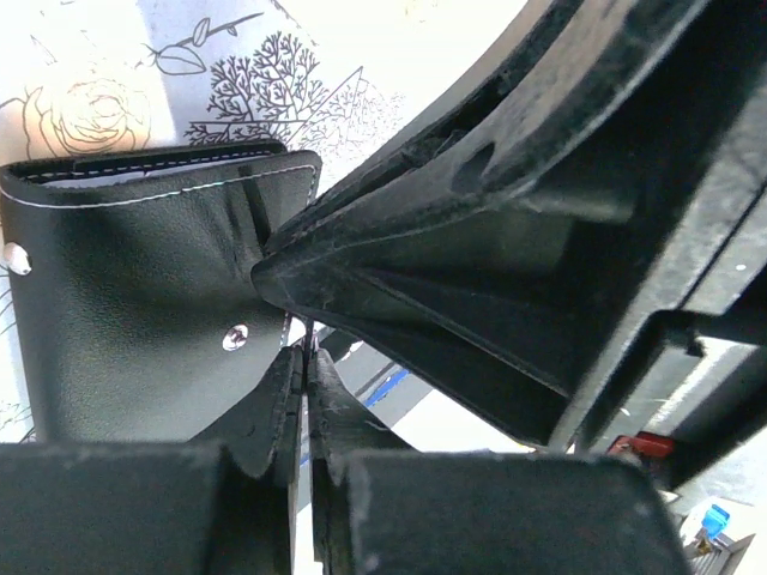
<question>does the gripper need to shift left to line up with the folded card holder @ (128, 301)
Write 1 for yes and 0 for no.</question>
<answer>1</answer>
